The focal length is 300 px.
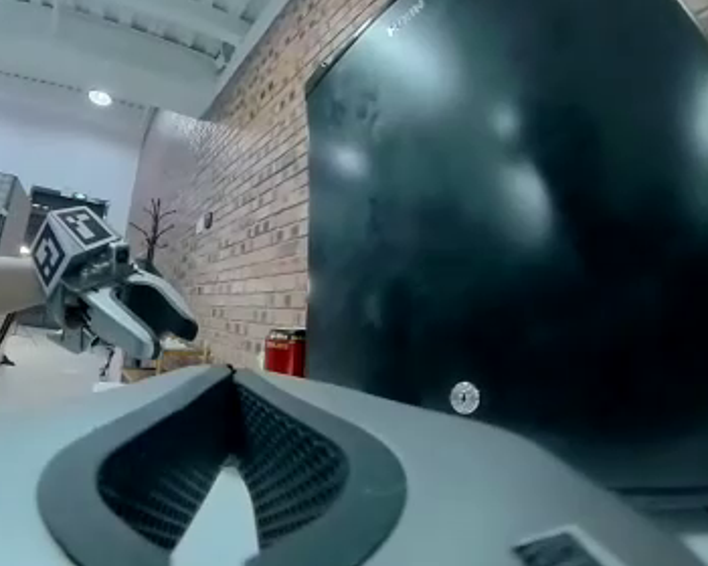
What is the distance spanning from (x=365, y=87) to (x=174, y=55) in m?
2.375

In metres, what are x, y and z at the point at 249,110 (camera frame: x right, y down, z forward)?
(-0.509, -0.921, 1.391)

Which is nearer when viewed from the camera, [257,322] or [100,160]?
[257,322]

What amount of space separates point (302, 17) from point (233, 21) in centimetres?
95.3

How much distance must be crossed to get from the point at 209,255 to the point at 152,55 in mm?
1655

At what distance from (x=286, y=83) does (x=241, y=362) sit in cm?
123.2

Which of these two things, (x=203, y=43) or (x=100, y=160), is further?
(x=100, y=160)

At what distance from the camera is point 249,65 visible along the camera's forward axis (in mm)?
1457

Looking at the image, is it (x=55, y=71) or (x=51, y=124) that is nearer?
(x=55, y=71)

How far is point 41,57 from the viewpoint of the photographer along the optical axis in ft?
3.378

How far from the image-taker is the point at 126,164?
3.480 m

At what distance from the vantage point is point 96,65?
50.84 inches

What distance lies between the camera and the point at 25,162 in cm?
236.3

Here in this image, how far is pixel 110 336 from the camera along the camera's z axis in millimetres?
221

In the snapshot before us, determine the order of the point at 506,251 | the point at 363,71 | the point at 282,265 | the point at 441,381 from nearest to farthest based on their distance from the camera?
the point at 506,251 → the point at 441,381 → the point at 363,71 → the point at 282,265

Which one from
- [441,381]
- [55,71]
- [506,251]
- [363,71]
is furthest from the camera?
[55,71]

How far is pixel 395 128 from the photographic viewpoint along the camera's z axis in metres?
0.278

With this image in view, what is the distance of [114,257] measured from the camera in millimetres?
250

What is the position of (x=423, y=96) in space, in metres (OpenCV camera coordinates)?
(0.073, -0.162, 0.254)

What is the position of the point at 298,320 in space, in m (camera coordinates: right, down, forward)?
(-0.173, 0.123, 0.991)

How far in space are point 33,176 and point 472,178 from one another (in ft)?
16.881

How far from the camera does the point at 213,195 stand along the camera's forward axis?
1.622 meters

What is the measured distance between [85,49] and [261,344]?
92.46 inches
